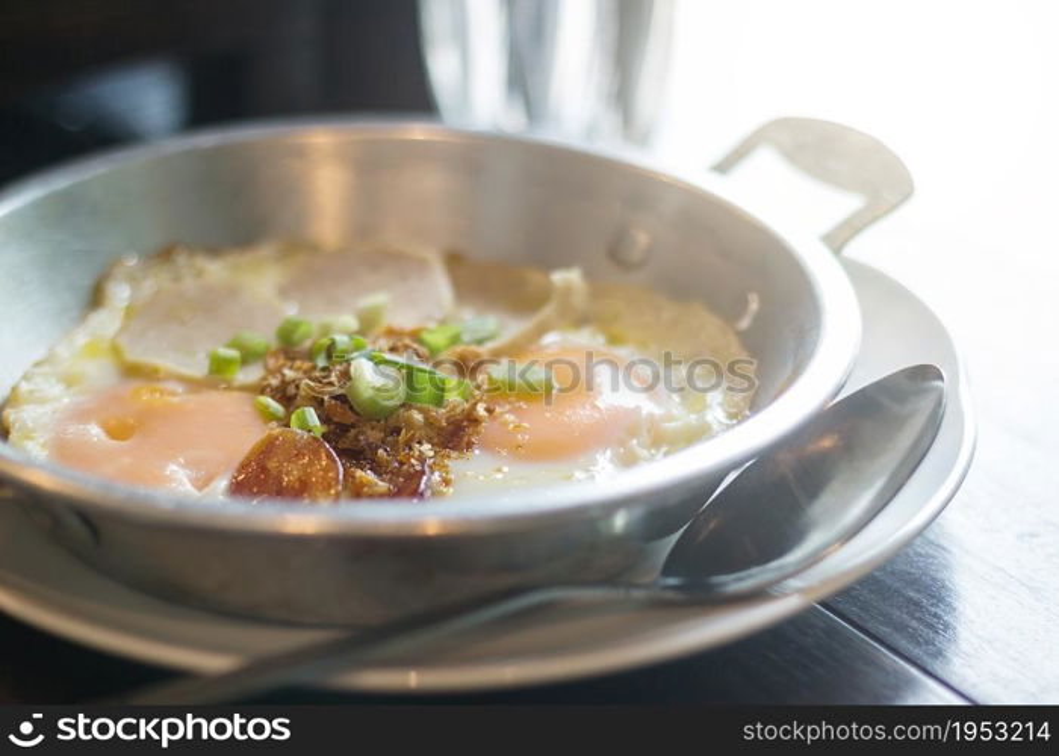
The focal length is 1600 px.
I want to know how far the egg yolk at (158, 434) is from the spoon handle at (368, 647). 0.09 metres
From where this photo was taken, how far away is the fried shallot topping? 0.32 metres
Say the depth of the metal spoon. 0.29 metres
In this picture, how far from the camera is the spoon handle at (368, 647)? 0.25 metres
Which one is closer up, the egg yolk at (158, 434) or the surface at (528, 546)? the surface at (528, 546)
